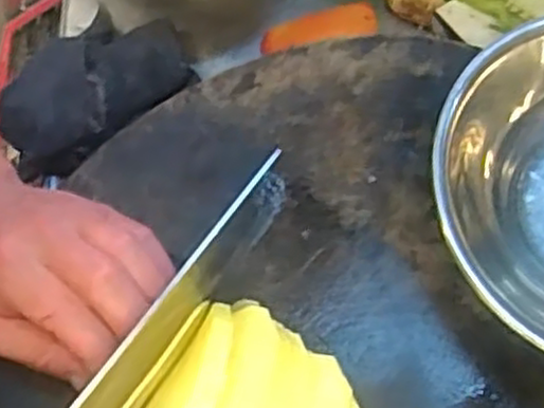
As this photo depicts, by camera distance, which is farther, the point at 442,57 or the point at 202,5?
the point at 202,5

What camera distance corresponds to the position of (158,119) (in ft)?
1.514

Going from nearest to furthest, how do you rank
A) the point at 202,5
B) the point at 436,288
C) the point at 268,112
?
1. the point at 436,288
2. the point at 268,112
3. the point at 202,5

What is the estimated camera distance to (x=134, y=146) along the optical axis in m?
0.463

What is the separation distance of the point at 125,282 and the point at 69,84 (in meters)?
0.198

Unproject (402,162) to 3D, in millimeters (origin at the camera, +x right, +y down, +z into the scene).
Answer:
(76, -25, 447)

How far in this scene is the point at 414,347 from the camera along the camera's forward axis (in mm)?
412

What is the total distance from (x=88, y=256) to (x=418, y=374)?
17.8 cm

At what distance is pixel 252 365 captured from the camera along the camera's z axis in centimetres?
38.7

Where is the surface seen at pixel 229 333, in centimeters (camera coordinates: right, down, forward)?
(-2.0, 6.2, 38.6)

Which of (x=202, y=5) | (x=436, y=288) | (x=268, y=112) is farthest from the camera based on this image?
(x=202, y=5)

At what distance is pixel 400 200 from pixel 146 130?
15.3 centimetres

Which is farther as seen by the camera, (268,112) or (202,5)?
(202,5)

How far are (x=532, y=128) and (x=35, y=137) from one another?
32.2 cm

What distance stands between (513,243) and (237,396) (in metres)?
0.165

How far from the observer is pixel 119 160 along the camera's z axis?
18.27 inches

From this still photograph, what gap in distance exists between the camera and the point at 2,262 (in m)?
0.363

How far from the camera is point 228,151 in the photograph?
17.99 inches

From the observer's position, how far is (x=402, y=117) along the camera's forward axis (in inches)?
17.93

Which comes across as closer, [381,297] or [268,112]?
[381,297]

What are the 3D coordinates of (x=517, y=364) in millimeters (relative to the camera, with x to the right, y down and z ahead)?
(128, 83, 403)

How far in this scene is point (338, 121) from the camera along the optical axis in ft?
1.501

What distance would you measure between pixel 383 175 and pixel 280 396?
0.449ft
